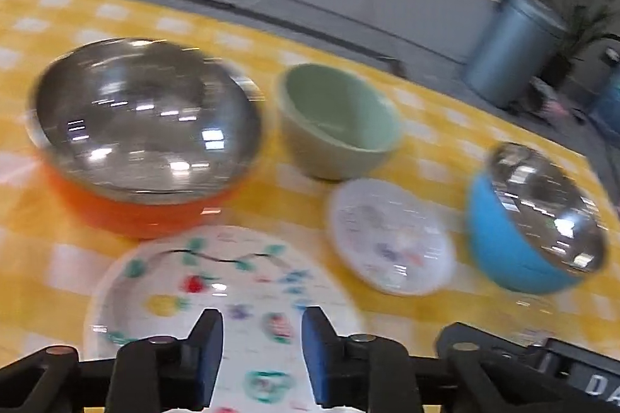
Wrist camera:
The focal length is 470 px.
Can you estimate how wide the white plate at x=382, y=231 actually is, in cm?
I'd estimate 10.0 cm.
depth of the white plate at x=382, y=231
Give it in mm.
Depth: 331 mm.
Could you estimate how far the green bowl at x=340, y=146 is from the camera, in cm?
Somewhere near 29.7 cm.
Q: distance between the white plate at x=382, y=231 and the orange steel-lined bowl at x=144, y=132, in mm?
Around 178 mm.
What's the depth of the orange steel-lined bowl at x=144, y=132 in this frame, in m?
Roughly 0.274 m.
